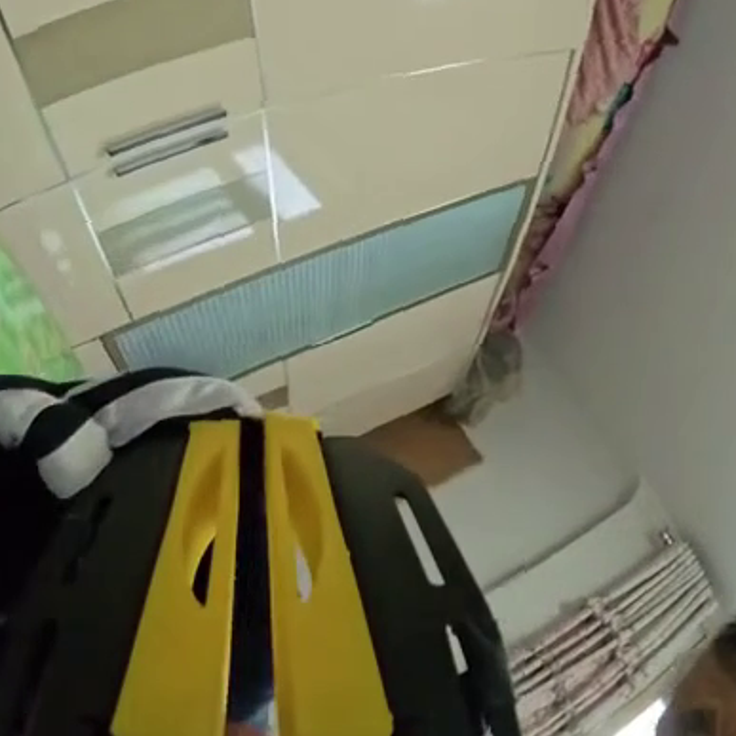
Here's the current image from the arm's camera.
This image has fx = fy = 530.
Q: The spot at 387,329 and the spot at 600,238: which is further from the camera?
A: the spot at 600,238
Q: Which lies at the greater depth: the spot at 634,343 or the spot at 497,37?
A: the spot at 634,343
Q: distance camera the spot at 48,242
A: 1.16 metres
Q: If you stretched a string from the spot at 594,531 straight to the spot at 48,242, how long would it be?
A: 3.56 metres
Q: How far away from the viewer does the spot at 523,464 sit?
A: 3.72 metres
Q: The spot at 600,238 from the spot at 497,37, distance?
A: 1.85 metres
